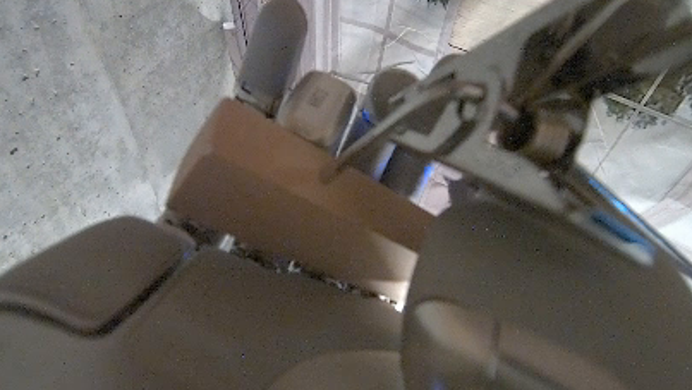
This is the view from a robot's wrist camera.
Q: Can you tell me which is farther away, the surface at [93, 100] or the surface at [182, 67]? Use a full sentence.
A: Ranking the surface at [93, 100] and the surface at [182, 67] by depth, the farther comes out as the surface at [182, 67].
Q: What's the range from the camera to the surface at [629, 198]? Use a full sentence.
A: The surface at [629, 198] lies at roughly 21.0 inches from the camera.
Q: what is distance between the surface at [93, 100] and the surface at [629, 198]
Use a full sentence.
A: The surface at [93, 100] and the surface at [629, 198] are 31.4 inches apart.
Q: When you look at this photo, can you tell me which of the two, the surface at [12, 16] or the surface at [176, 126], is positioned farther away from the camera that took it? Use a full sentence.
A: Seen from the camera, of the surface at [12, 16] and the surface at [176, 126] the further one is the surface at [176, 126].
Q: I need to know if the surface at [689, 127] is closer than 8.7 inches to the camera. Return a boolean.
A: false
